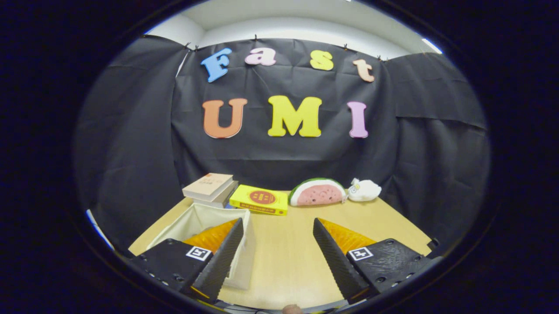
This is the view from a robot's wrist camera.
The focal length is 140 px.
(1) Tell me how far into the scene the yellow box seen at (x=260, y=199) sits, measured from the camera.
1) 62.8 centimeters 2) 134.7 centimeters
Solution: 1
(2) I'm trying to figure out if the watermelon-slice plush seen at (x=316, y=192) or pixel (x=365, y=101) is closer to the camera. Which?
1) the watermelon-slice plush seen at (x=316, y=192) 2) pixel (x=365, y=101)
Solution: 1
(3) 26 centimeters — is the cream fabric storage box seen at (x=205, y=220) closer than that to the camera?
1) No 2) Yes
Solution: 1
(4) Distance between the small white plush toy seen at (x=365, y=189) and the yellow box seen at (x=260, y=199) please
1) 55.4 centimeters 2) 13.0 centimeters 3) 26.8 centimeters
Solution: 1
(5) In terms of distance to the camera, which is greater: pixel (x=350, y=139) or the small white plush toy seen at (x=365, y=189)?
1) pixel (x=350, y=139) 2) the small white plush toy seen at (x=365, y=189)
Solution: 1
